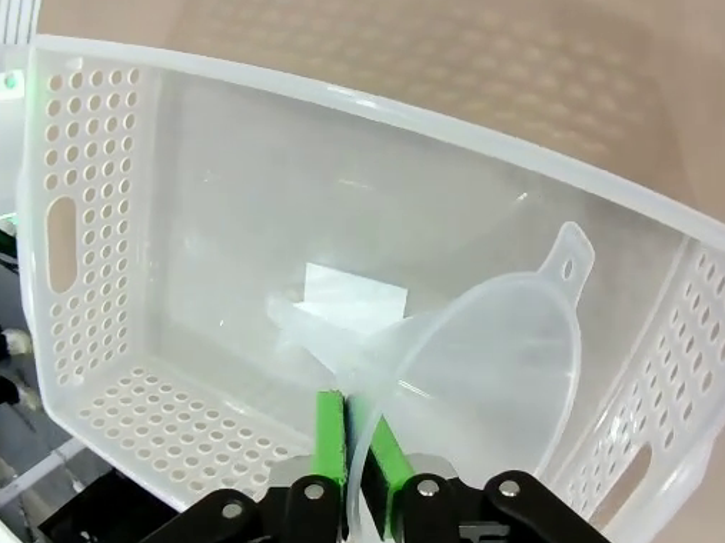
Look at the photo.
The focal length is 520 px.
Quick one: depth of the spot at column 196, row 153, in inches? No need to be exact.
About 10in
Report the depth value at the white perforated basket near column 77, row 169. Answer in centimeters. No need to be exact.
About 22cm
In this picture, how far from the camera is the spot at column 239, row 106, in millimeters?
About 233mm
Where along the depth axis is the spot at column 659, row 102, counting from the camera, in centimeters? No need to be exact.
About 16cm
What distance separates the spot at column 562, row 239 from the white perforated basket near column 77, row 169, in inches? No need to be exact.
About 9in
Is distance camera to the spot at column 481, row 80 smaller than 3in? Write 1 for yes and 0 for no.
0
